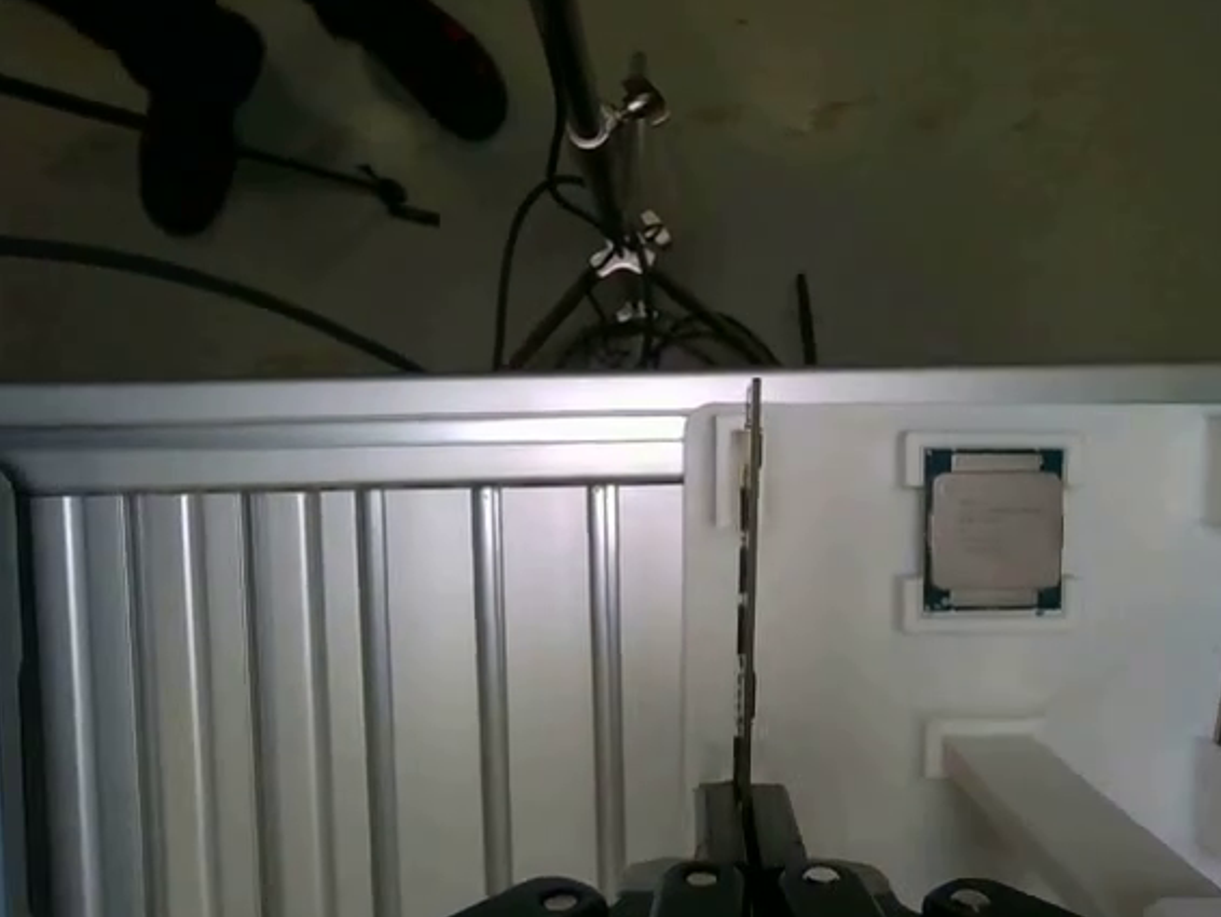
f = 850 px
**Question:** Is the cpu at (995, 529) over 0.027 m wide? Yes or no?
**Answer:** Yes

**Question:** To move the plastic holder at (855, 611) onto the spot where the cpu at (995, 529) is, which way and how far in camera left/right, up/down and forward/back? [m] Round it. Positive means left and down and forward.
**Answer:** (-0.04, -0.03, -0.01)

